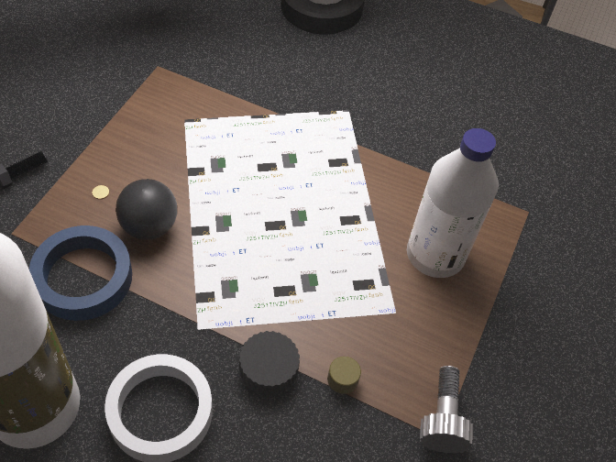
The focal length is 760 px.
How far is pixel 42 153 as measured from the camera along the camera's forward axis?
88.1 cm

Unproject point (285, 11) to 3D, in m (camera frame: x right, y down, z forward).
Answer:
(-0.032, -0.307, 1.065)

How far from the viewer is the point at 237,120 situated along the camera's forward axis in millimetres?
957

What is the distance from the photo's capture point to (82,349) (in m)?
0.763

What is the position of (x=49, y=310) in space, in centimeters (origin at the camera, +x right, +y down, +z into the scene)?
(-26.6, 8.2, 77.5)

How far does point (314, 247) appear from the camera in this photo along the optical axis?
85.4 centimetres

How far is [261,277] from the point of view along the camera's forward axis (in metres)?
0.826

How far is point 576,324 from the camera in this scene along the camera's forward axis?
2.706 feet

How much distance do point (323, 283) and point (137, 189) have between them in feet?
0.731

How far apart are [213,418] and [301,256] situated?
0.684 ft

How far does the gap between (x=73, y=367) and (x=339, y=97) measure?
0.481 metres

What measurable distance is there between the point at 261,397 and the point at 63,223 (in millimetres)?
304

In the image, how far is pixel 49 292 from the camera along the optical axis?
76.8 cm

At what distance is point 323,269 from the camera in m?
0.838

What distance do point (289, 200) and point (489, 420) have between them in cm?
32.7

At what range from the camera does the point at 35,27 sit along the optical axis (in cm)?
103.2

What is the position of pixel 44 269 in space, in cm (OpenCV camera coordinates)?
(-27.8, 4.1, 79.1)
